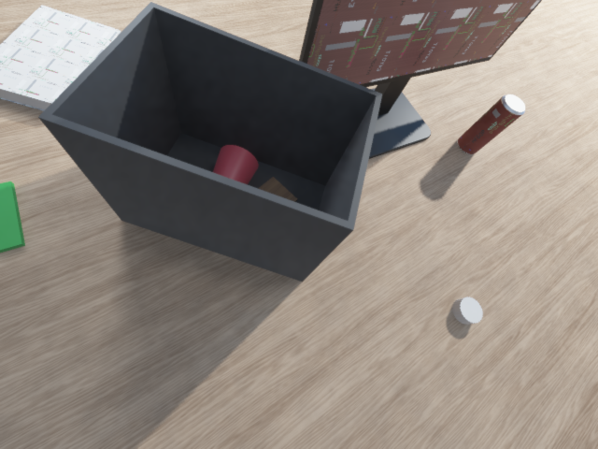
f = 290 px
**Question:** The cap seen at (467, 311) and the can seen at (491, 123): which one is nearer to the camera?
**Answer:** It's the cap.

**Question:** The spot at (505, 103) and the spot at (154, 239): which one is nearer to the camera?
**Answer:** It's the spot at (154, 239).

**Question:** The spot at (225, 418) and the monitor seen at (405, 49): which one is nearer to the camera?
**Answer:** It's the spot at (225, 418).

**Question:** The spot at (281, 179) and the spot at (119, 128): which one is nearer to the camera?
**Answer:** It's the spot at (119, 128).

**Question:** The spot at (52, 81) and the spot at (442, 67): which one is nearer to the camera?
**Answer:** It's the spot at (52, 81).

